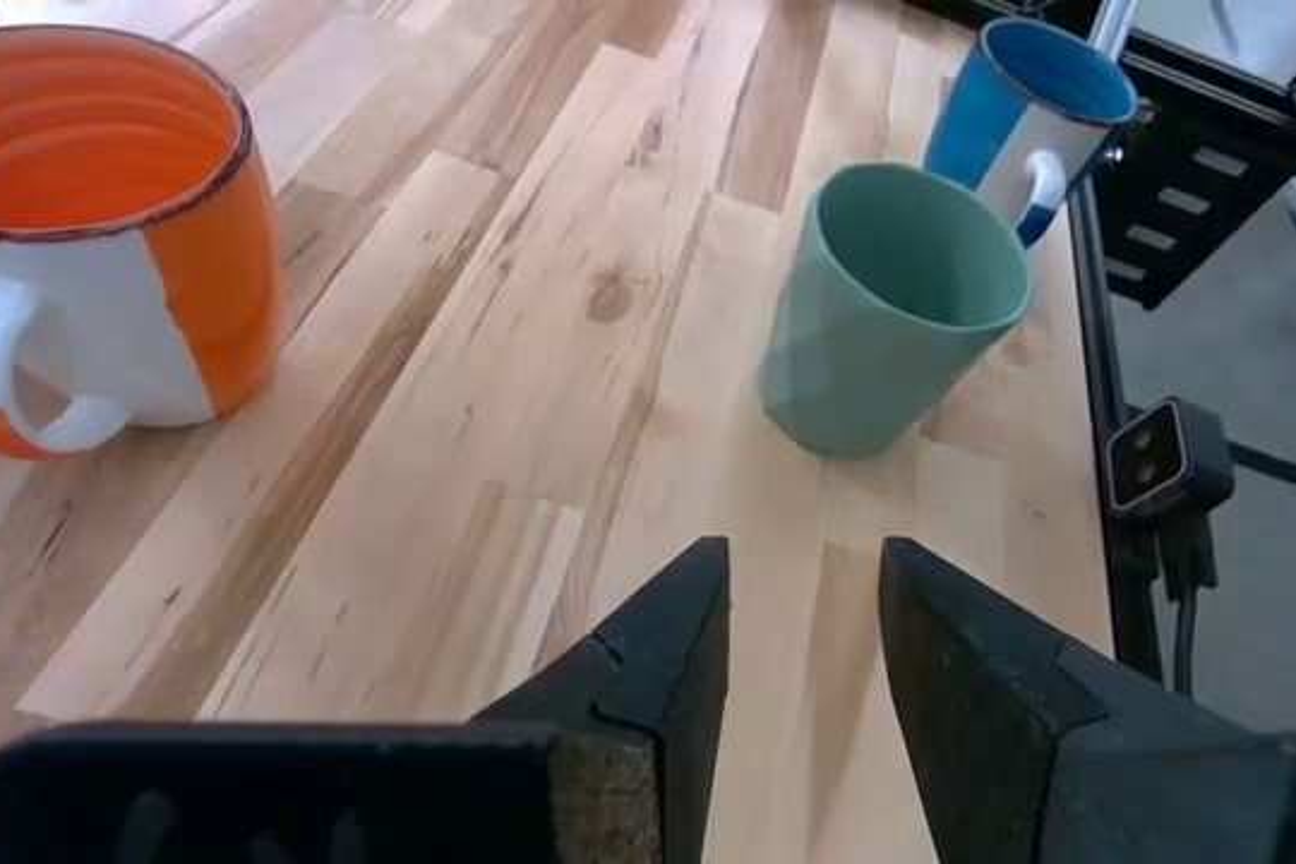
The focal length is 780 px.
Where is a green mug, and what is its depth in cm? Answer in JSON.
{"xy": [949, 277], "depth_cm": 32.4}
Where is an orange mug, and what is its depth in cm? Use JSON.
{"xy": [150, 284], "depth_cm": 20.8}
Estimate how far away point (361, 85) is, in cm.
39.3
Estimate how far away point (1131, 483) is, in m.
0.352
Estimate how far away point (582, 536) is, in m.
0.291
